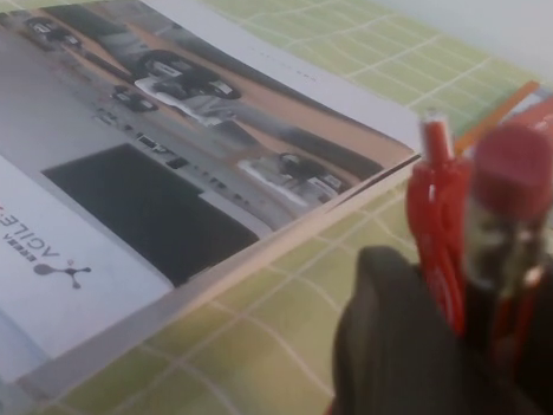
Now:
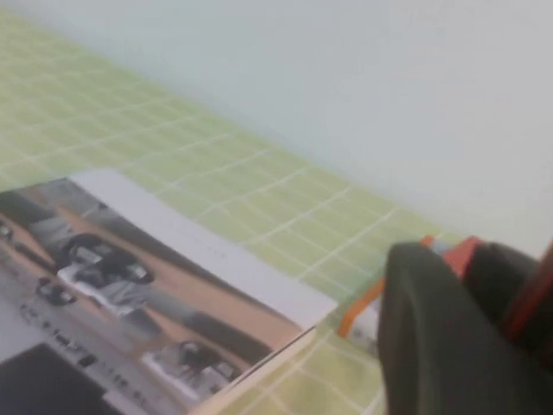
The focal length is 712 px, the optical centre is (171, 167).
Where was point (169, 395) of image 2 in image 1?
[273, 200]
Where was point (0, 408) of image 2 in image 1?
[87, 199]
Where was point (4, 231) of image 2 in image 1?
[72, 40]
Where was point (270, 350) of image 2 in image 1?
[381, 168]
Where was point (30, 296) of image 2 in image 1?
[106, 101]
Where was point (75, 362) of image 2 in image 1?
[163, 163]
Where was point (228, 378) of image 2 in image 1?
[337, 190]
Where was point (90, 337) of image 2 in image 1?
[178, 142]
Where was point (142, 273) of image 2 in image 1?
[227, 90]
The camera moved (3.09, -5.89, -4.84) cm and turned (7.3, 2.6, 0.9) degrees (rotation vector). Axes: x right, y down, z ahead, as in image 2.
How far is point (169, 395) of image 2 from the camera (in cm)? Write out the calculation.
Same point in image 1: (273, 200)
Lens distortion: small
With the camera's turn undone = (273, 200) rotated by (-7.3, -2.6, -0.9) degrees = (243, 290)
Parallax in y = 290 − 395 = -105 px
Pixels from centre = 290 − 167 = 123 px
Depth = (focal length × move down − pixels from centre × move ahead) / parallax = (712 × (-5.89) − 123 × (-4.84)) / (-105) = (-4193.68 − (-595.32)) / (-105) = -3598.36 / (-105) = 34.3 cm
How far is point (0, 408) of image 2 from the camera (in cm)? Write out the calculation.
Same point in image 1: (87, 199)
Lens distortion: small
With the camera's turn undone = (87, 199) rotated by (-7.3, -2.6, -0.9) degrees = (54, 293)
Parallax in y = 293 − 408 = -115 px
Pixels from centre = 293 − 167 = 126 px
Depth = (focal length × move down − pixels from centre × move ahead) / parallax = (712 × (-5.89) − 126 × (-4.84)) / (-115) = (-4193.68 − (-609.84)) / (-115) = -3583.84 / (-115) = 31.2 cm
